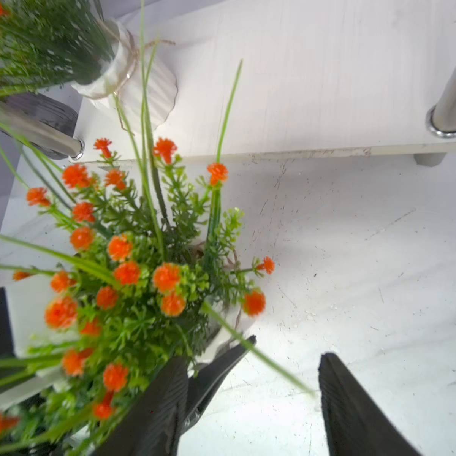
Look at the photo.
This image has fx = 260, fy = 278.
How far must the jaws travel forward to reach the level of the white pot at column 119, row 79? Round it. Around 25 cm
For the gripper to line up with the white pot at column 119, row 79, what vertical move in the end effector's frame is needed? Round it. Up: 9 cm
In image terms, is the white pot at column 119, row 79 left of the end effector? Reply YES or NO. YES
